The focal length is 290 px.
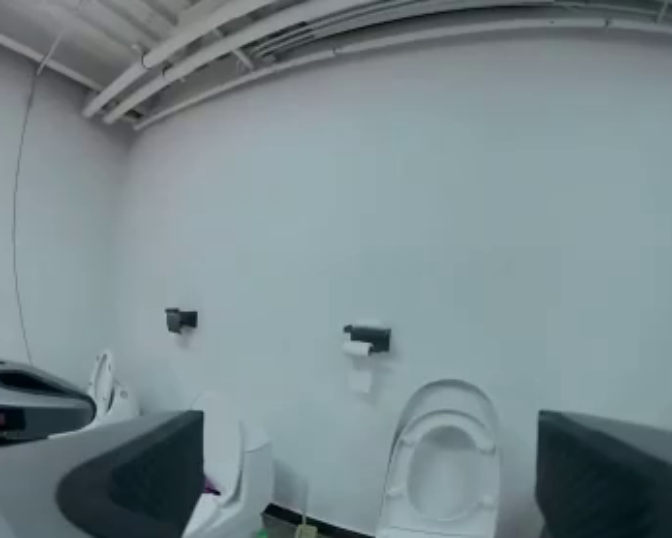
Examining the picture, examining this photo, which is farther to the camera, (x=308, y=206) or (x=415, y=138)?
(x=308, y=206)

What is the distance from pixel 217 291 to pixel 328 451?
3.323 feet

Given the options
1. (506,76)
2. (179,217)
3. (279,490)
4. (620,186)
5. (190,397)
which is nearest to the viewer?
(620,186)

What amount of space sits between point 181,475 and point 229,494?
1247mm

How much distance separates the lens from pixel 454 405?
0.860 metres

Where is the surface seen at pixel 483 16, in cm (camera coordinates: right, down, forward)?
(69.7, -124.5, 105.4)

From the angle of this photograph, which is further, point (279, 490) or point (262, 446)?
point (279, 490)

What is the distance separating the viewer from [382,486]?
42.76 inches

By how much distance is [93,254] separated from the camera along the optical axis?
205.0cm

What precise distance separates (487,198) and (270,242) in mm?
1025

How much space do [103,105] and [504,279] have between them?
2.872 meters

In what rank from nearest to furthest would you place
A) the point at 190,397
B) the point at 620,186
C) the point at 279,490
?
the point at 620,186 < the point at 279,490 < the point at 190,397

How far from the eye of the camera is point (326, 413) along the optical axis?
1.234m

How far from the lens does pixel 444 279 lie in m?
1.091

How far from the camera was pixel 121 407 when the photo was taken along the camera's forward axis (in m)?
1.433

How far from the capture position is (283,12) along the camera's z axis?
1142 mm

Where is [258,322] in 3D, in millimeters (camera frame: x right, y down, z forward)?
(-390, 266, 1436)

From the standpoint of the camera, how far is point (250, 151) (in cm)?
159.4

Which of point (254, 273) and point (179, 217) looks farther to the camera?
point (179, 217)

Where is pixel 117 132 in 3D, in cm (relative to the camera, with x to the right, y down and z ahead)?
(-200.2, -122.9, 219.3)

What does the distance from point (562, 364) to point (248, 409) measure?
145.1 centimetres

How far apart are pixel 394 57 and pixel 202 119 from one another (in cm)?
136.3

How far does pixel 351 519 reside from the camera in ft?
3.671
